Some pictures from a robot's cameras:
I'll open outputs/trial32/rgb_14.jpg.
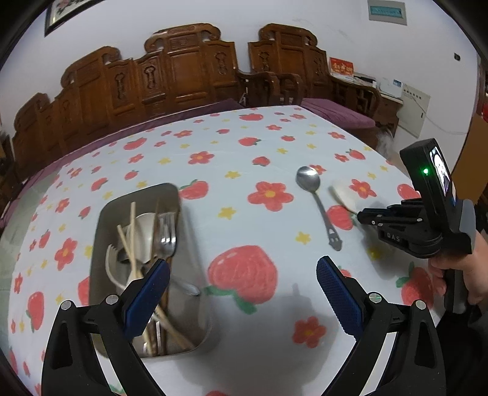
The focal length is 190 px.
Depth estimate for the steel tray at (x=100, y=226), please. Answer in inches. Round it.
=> That's 8 inches.
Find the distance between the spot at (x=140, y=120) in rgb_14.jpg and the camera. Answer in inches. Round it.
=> 40 inches, roughly.
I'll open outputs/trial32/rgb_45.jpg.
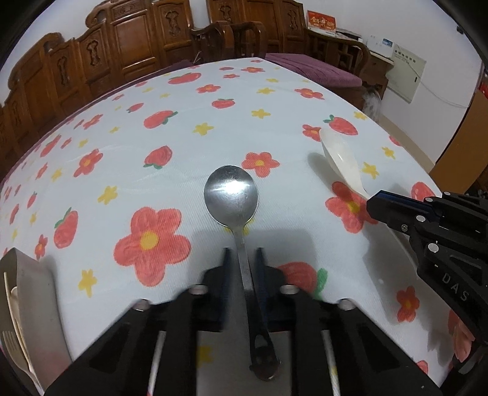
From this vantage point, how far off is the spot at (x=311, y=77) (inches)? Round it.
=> 24 inches from the camera.
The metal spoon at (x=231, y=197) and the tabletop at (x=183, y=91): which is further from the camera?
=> The tabletop is the farther one.
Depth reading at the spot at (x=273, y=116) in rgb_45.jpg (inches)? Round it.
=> Roughly 9 inches.
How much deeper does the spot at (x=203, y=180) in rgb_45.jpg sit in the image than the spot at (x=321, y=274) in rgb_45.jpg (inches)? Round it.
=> About 2 inches.
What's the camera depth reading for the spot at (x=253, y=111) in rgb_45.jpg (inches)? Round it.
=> About 9 inches.
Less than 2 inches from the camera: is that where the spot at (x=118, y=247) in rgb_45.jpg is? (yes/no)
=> no
